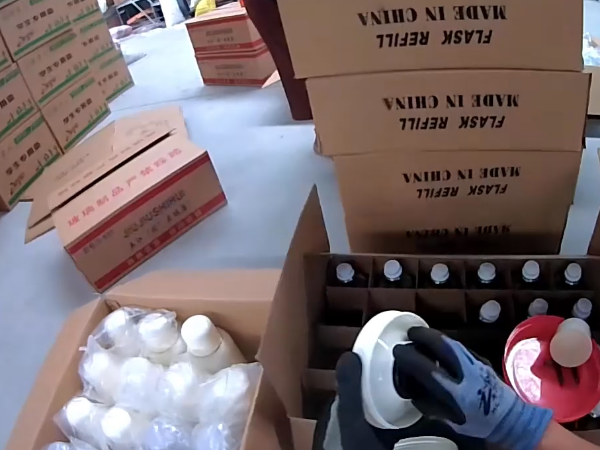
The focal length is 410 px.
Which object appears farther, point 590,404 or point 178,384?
point 178,384

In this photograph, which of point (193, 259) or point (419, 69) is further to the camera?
point (193, 259)

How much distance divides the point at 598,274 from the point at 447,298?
0.375m

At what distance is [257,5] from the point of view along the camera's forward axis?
135.0cm

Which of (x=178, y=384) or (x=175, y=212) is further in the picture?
(x=175, y=212)

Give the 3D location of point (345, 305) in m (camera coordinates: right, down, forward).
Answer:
(0.108, 0.189, 0.942)

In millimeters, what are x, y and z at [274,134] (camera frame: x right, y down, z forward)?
(-142, -495, 2184)

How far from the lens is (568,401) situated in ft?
1.931

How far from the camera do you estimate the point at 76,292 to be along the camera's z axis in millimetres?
1776

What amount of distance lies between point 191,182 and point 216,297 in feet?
2.200

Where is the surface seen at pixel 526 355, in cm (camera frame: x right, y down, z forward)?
(45.9, 26.4, 70.1)

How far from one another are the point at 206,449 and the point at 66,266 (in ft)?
5.220

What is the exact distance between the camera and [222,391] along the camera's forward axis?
756 mm

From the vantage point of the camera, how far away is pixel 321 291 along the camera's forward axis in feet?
3.161

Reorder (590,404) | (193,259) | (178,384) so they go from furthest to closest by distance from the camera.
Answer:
(193,259)
(178,384)
(590,404)

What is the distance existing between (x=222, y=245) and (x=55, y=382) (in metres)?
0.835

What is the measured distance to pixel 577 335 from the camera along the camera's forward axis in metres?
0.609

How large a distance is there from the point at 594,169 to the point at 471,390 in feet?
2.836

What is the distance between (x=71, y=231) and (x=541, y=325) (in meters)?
1.561

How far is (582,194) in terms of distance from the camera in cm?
93.0

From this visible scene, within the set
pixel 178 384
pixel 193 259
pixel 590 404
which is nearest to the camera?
pixel 590 404

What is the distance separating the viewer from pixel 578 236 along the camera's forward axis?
1.006 m

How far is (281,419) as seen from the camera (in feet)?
2.543
